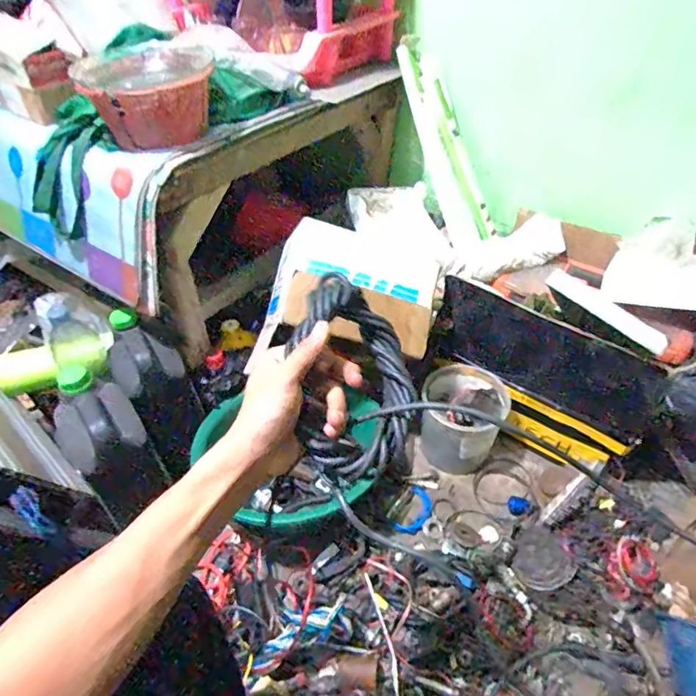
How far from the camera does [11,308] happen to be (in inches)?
51.47

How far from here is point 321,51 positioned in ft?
3.01

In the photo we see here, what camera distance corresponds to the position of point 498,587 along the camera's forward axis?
0.83 metres

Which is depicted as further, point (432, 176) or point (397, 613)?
point (432, 176)

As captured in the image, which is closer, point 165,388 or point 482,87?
point 165,388

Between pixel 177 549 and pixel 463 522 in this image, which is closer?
pixel 177 549

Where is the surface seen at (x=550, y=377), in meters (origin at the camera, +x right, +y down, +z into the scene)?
(0.411, 0.060, 0.969)

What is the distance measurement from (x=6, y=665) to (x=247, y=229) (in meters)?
0.81

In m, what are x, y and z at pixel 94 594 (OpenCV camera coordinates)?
(-0.176, 0.171, 0.332)

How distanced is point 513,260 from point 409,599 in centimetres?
72.1

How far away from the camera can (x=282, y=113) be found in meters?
0.86

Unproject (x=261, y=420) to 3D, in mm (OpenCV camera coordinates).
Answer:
(-66, 55, 363)

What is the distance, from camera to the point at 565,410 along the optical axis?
37.93 inches

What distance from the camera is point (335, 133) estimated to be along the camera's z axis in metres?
1.00

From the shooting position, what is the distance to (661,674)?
0.72m

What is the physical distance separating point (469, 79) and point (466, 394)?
2.234 feet

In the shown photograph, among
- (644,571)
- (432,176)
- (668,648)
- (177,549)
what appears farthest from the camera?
(432,176)

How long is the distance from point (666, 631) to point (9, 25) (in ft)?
4.93

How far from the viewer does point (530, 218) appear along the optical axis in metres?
1.11

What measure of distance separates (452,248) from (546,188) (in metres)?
0.25

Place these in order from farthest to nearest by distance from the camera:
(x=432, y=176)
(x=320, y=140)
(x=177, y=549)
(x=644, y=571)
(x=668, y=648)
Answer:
(x=432, y=176) → (x=320, y=140) → (x=644, y=571) → (x=668, y=648) → (x=177, y=549)

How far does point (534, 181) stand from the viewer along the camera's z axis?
3.616 ft

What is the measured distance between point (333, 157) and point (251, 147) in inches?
9.89
